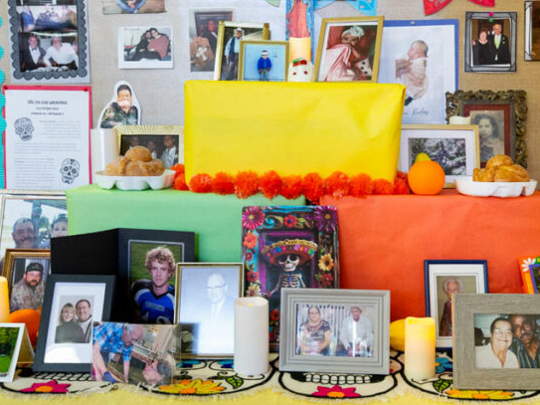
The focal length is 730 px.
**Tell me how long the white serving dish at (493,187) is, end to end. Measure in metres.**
0.16 m

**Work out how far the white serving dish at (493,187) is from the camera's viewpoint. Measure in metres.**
1.47 m

